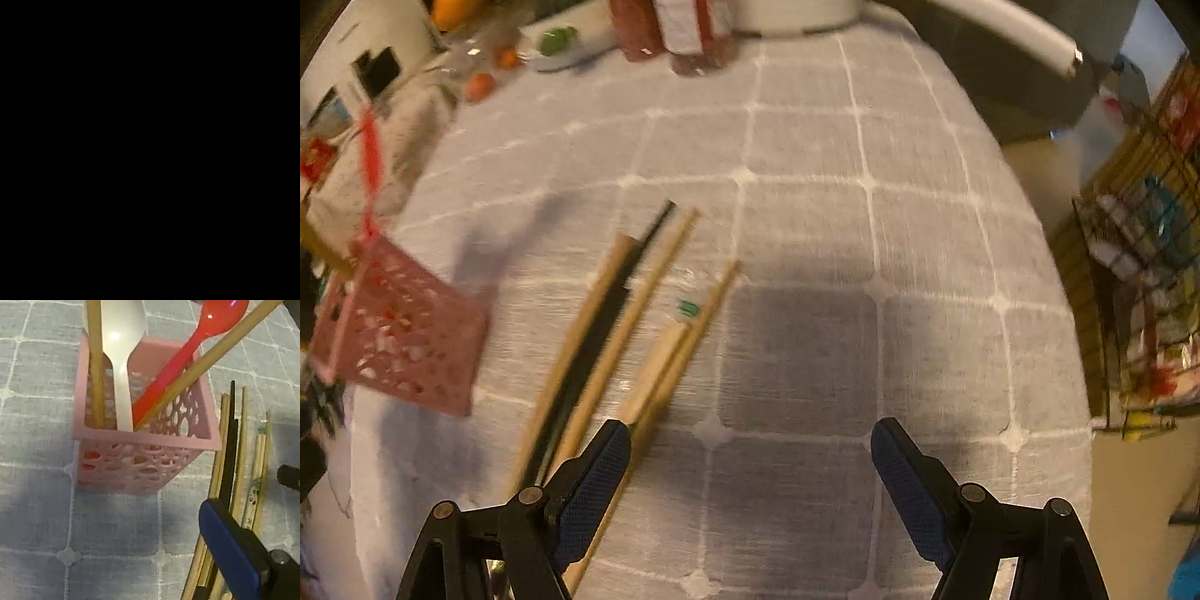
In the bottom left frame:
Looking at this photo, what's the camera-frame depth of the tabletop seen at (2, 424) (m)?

0.204 meters

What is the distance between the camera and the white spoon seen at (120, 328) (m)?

0.141 meters

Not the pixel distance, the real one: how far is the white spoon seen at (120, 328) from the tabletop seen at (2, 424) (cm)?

13.5 centimeters

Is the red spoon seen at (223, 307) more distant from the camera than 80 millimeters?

yep

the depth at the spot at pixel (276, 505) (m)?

0.257 meters

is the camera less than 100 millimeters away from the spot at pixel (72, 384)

nope

